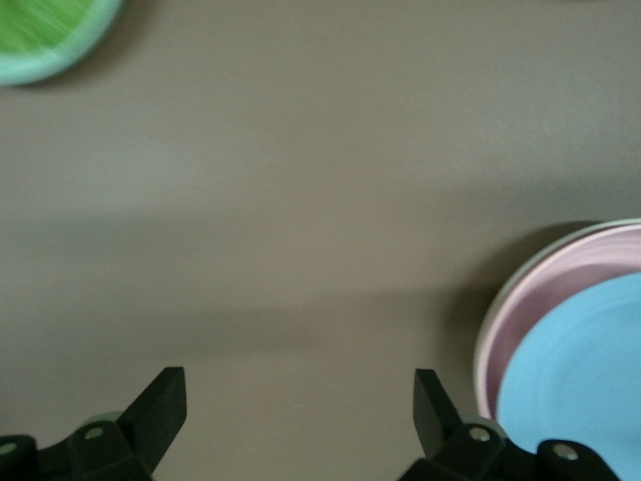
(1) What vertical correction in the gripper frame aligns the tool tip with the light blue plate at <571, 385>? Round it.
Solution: 5 centimetres down
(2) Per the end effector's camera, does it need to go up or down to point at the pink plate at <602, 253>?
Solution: up
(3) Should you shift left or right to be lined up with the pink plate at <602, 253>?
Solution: right
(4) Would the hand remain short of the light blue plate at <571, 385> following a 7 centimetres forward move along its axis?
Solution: yes
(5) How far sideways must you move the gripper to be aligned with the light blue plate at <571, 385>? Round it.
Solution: 18 centimetres right
